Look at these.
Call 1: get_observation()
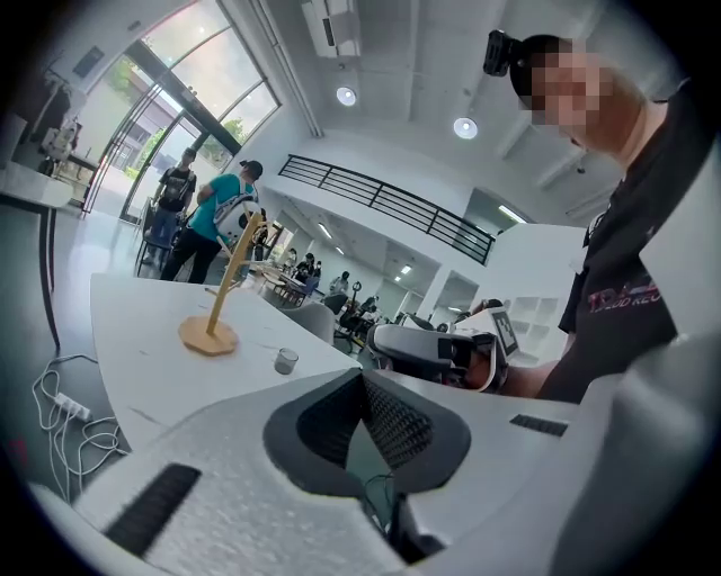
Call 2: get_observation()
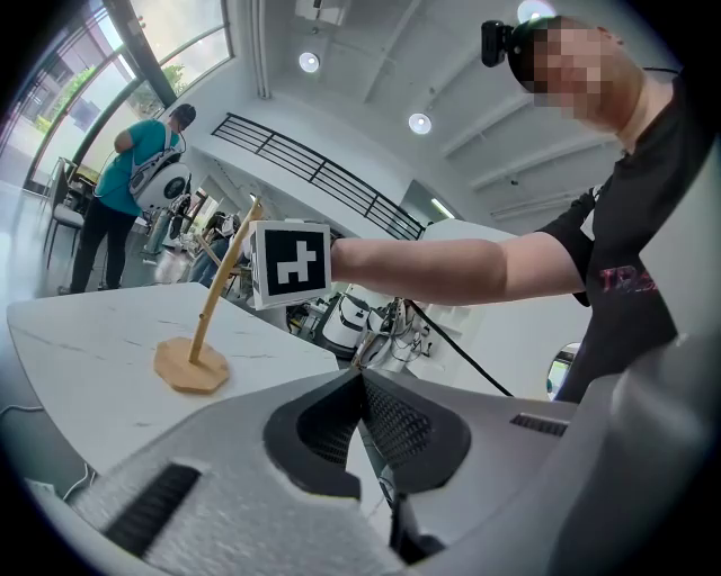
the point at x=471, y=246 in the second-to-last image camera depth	11.8 feet
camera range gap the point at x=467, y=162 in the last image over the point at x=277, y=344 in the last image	10.5 feet
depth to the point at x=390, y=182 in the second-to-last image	12.5 feet
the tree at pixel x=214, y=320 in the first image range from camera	1.1 feet
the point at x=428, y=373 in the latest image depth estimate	6.7 feet
